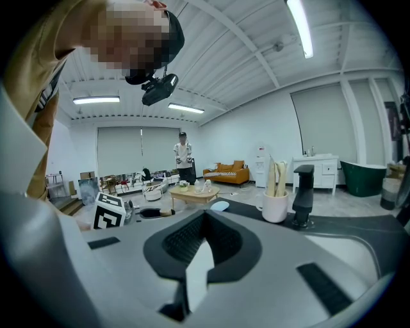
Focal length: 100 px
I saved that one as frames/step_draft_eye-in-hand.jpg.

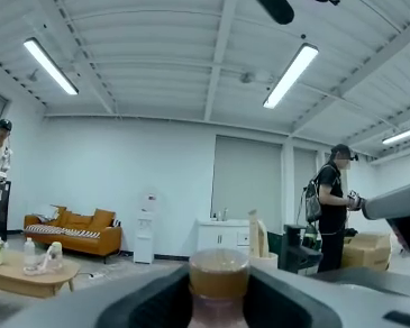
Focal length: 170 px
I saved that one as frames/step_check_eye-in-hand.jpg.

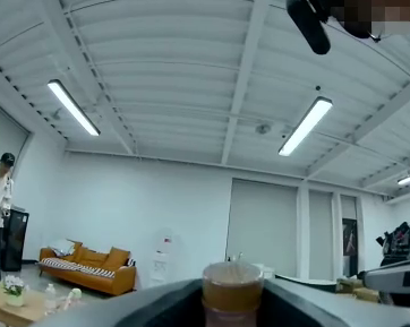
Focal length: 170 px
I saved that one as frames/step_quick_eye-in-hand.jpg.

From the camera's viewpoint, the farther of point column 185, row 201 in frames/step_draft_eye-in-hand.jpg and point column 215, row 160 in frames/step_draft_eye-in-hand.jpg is point column 215, row 160 in frames/step_draft_eye-in-hand.jpg.
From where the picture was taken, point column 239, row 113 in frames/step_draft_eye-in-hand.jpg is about 2.93 m away.
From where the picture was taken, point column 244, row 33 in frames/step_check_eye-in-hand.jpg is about 1.62 m away.
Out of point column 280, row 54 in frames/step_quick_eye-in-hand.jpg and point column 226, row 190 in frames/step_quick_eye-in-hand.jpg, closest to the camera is point column 280, row 54 in frames/step_quick_eye-in-hand.jpg.
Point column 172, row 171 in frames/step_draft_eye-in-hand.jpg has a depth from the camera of 4.08 m.
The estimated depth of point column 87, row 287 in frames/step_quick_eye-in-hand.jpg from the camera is 2.02 m.
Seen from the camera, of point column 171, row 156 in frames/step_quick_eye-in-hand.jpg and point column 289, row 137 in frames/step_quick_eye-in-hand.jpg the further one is point column 171, row 156 in frames/step_quick_eye-in-hand.jpg.
